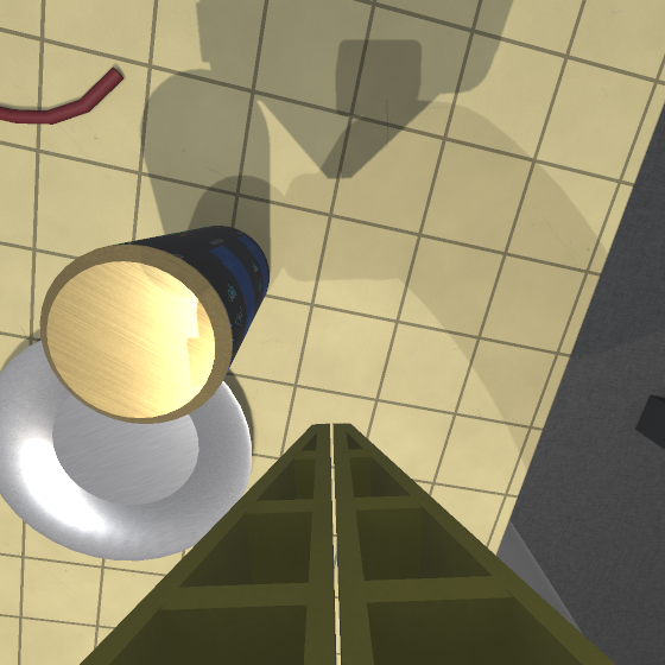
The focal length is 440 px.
the plate @ x=115, y=467 or the can @ x=153, y=321 nearer camera: The can
point x=377, y=400 or point x=441, y=42 nearer camera: Point x=441, y=42
point x=439, y=483 or point x=10, y=160 nearer camera: Point x=10, y=160
point x=168, y=646 or point x=437, y=172 nearer camera: Point x=168, y=646
camera-to-point x=614, y=83 distance: 23.4 cm
est. distance point x=10, y=160 to the plate @ x=115, y=467: 18.2 cm
Euclidean distance the can @ x=153, y=321 to point x=614, y=83: 26.1 cm
